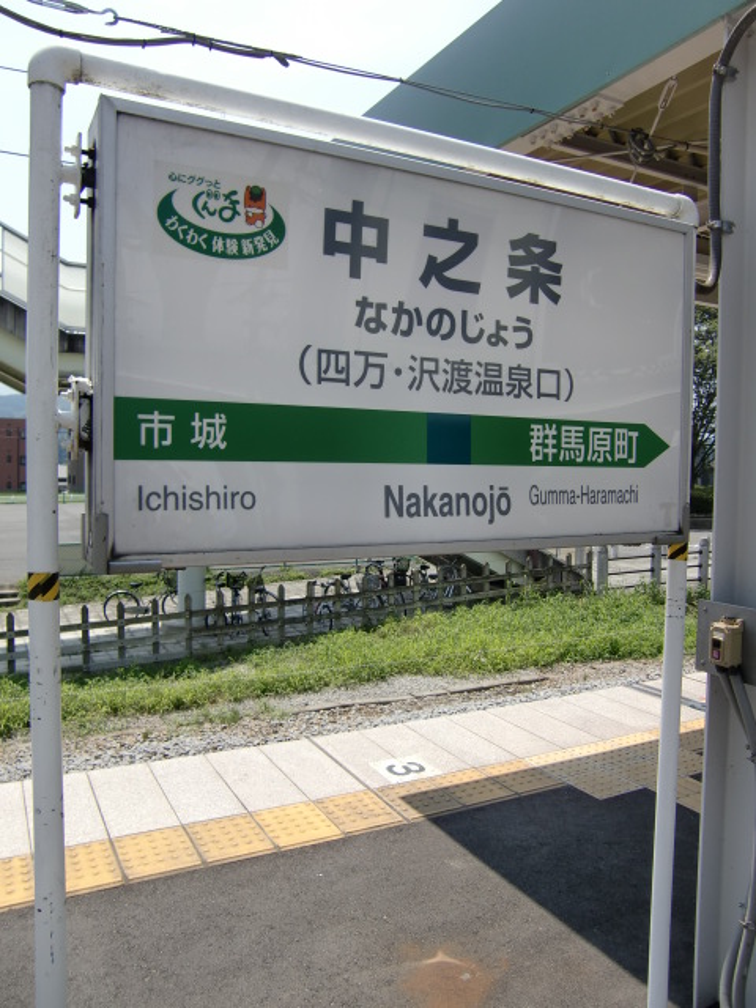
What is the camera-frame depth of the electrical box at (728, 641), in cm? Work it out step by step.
Edges: (726, 617), (726, 671)
Physical size across the line of sight ≈ 15.1 cm
Size in pixels = 671 - 617 = 54 px
Focal length ≈ 820 px
Depth = focal length × physical size / size in pixels = 820 × 15.1 / 54 = 229.3 cm
